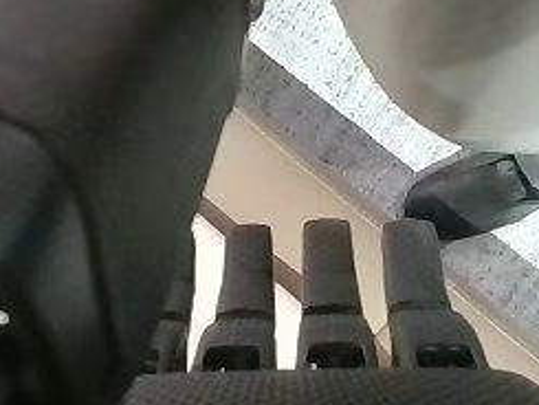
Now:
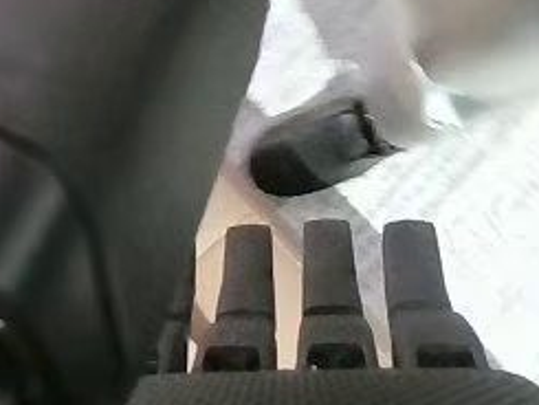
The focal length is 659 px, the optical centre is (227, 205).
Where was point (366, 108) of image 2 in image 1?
[515, 156]
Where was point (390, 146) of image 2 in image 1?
out of view
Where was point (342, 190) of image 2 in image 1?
[502, 236]
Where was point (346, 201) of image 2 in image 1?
[508, 247]
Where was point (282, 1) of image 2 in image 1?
hidden
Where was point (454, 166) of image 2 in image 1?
out of view
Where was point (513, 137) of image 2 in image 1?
out of view
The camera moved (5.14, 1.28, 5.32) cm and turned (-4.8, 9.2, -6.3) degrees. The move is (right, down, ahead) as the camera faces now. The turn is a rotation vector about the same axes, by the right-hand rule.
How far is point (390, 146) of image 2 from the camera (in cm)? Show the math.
Same point in image 1: out of view, so can't triangulate
Estimated depth ≈ 61.5 cm
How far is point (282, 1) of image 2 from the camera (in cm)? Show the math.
Same point in image 1: hidden, so can't triangulate
Estimated depth ≈ 67.4 cm
